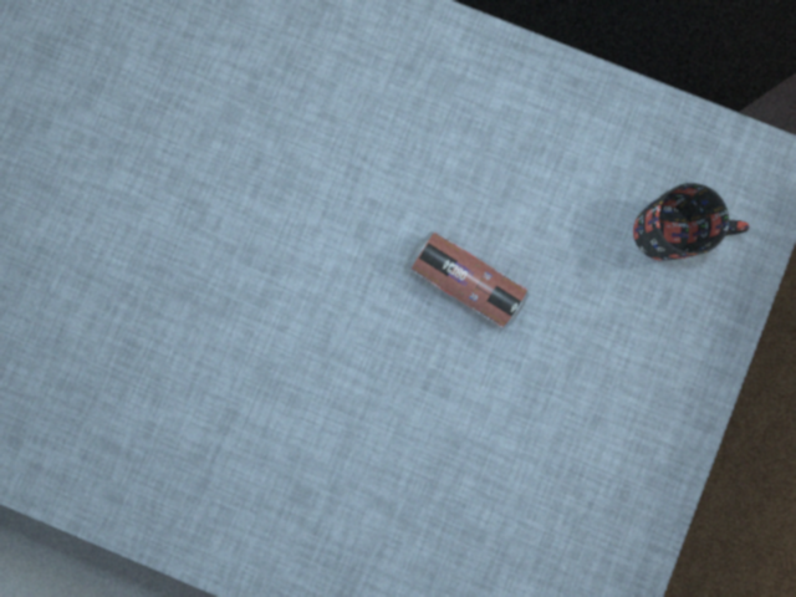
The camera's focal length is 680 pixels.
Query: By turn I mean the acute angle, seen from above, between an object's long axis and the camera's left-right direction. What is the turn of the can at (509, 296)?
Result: ~32 deg
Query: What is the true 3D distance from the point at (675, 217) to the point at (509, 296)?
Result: ~23.5 cm
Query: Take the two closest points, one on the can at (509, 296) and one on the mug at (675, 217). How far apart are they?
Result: ~14.3 cm
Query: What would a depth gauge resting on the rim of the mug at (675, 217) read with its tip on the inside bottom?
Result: ~8.4 cm
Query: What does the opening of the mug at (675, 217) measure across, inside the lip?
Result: ~7.3 cm
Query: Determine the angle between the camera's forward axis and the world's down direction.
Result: ~4 deg
